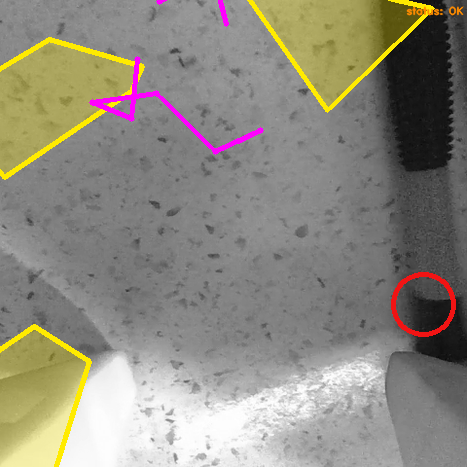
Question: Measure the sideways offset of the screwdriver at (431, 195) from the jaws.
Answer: Best guess: 4.3 cm right.

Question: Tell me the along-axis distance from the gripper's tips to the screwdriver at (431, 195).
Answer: Roughly 2.1 cm.

